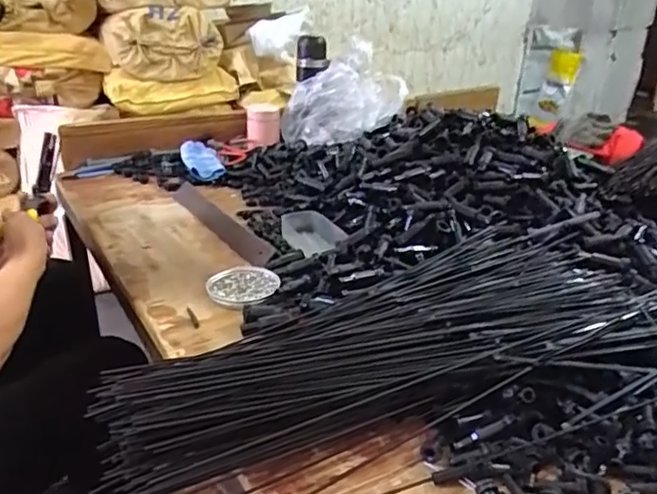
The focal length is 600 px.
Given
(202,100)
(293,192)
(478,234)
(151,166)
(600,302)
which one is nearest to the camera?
(600,302)

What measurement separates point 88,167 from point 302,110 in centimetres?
41.5

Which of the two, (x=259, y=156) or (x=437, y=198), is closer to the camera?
(x=437, y=198)

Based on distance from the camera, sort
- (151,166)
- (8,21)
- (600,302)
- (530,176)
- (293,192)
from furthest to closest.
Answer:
(8,21)
(151,166)
(293,192)
(530,176)
(600,302)

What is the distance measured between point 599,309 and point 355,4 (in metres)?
2.448

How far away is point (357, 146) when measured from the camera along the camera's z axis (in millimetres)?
1010

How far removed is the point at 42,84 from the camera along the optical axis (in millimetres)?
2091

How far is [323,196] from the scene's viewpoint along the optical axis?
0.954 meters

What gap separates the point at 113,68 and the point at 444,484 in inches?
79.17

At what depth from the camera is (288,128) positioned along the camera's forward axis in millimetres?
1204

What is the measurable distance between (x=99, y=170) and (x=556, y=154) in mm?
809

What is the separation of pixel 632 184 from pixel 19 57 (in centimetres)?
191.2

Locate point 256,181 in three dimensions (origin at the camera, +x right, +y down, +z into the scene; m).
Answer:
(-0.128, -0.116, 1.065)

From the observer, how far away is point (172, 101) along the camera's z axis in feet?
7.044

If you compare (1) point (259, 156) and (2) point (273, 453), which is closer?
(2) point (273, 453)

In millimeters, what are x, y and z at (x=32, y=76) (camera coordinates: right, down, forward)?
(-1004, -580, 2049)

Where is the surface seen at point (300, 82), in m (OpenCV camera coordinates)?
(-0.055, -0.326, 1.199)

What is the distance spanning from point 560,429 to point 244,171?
73.5 centimetres

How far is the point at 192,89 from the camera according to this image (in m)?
2.121

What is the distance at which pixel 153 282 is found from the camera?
0.791 m

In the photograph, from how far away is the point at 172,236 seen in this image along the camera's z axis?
88.5 cm

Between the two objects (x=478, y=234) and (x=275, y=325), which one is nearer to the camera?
(x=275, y=325)

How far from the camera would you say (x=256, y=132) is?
119.4 centimetres
